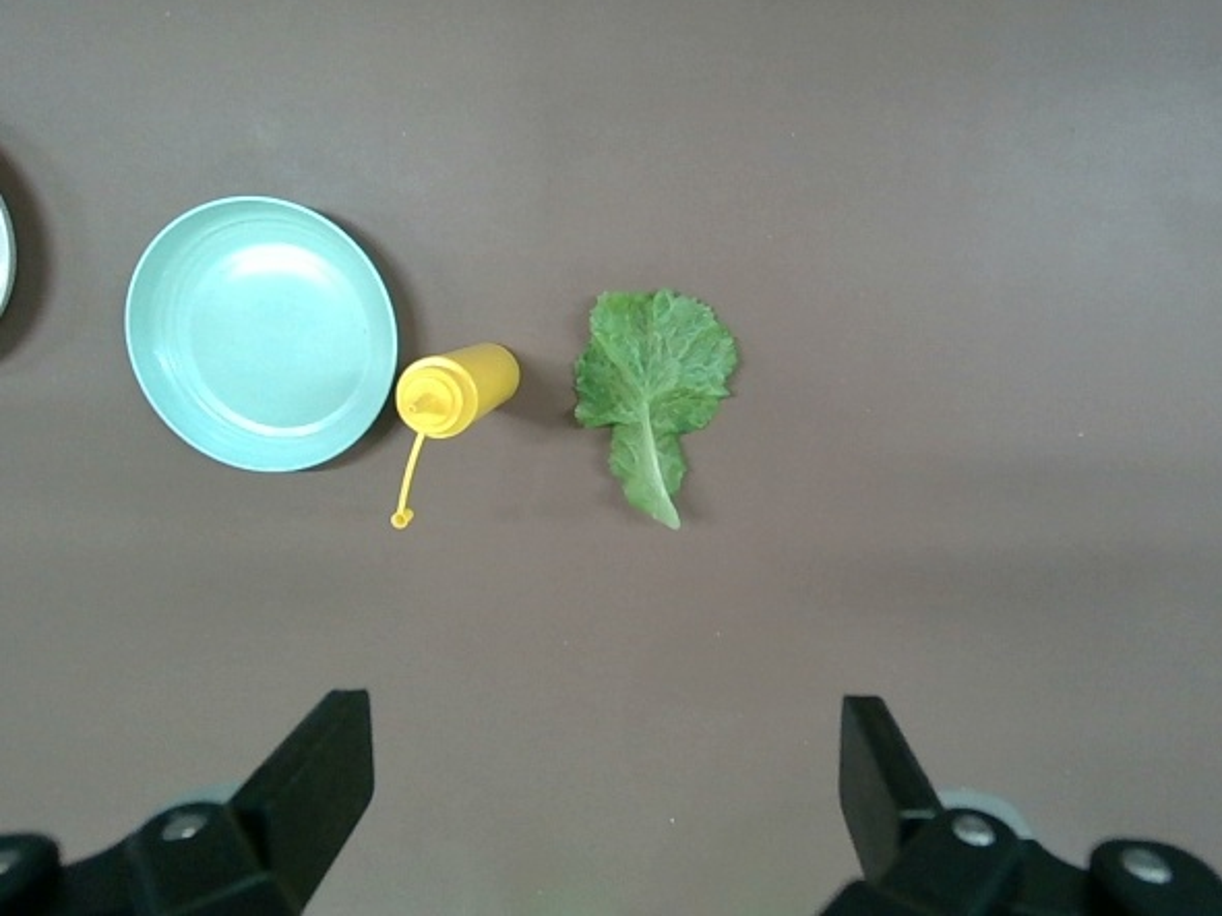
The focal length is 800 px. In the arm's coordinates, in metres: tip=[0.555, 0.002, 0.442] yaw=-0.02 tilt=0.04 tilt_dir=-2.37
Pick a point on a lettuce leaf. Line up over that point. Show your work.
Lettuce leaf: at (656, 383)
Where the gripper would land: (664, 418)
Error right in the picture ≈ -0.006 m
Error up in the picture ≈ 0.027 m
Picture right, in the arm's axes = (cos(yaw), sin(yaw)) = (cos(-0.02), sin(-0.02)) = (1.000, -0.020)
Picture up, in the arm's axes = (-sin(yaw), cos(yaw)) = (0.020, 1.000)
Move = error right × picture right + error up × picture up = -0.006 × (1.000, -0.020) + 0.027 × (0.020, 1.000) = (-0.005, 0.027) m
Target = tip + move = (0.555, 0.002) + (-0.005, 0.027) = (0.550, 0.029) m
Distance to move = √((-0.005)² + 0.027²) = 0.027 m
Lined up to begin with (within 0.02 m)? 0.027 ≥ 0.02, so no
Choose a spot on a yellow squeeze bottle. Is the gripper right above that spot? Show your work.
Yellow squeeze bottle: at (460, 387)
Where the gripper would land: (664, 418)
Error right in the picture ≈ -0.112 m
Error up in the picture ≈ 0.038 m
Picture right, in the arm's axes = (cos(yaw), sin(yaw)) = (cos(-0.02), sin(-0.02)) = (1.000, -0.020)
Picture up, in the arm's axes = (-sin(yaw), cos(yaw)) = (0.020, 1.000)
Move = error right × picture right + error up × picture up = -0.112 × (1.000, -0.020) + 0.038 × (0.020, 1.000) = (-0.111, 0.040) m
Target = tip + move = (0.555, 0.002) + (-0.111, 0.040) = (0.444, 0.042) m
Distance to move = √((-0.111)² + 0.040²) = 0.118 m
Lined up (within 0.02 m)? 0.118 ≥ 0.02, so no
